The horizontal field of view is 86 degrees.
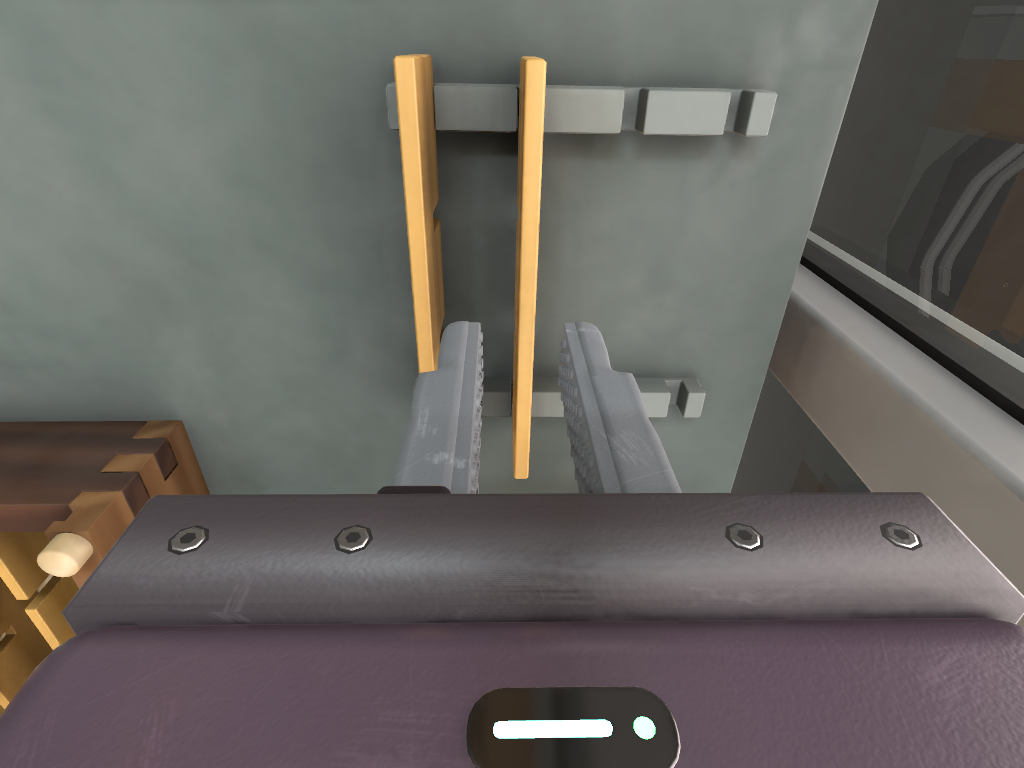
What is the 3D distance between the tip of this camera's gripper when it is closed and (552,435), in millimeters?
119

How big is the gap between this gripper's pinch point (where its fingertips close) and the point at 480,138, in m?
0.092

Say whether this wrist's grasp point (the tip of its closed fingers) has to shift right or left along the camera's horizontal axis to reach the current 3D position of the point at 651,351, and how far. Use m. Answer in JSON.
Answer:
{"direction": "right", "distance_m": 0.061}

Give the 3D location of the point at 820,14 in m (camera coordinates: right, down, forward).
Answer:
(0.104, -0.125, 0.185)

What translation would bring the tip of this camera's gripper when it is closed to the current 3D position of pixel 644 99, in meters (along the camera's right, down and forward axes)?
(0.043, -0.088, 0.025)

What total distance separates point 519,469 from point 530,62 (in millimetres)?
145

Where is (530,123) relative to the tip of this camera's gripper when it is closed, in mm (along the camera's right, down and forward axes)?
(3, -66, -5)

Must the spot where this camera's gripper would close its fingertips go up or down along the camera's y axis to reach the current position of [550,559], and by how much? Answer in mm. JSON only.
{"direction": "down", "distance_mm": 31}

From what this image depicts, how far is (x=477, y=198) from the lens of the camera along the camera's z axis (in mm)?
215

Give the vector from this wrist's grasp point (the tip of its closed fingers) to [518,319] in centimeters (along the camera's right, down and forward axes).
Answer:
(0.0, -1.3, 2.8)

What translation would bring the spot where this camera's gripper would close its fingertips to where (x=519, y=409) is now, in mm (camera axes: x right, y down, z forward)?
(0, 19, 47)

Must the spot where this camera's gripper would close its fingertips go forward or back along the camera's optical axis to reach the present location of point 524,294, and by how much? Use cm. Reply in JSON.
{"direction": "forward", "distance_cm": 2.3}

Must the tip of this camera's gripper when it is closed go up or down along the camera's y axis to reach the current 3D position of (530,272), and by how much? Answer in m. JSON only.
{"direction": "up", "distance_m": 0.027}

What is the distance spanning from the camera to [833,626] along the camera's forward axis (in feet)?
0.199

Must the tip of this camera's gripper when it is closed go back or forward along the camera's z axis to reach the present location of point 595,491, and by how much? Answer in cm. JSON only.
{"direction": "back", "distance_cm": 6.3}

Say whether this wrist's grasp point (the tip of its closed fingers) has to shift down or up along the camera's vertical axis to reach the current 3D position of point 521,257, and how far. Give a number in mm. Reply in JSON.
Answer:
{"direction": "up", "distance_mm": 32}

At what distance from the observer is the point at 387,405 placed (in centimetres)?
26.5

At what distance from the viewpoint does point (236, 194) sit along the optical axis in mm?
213
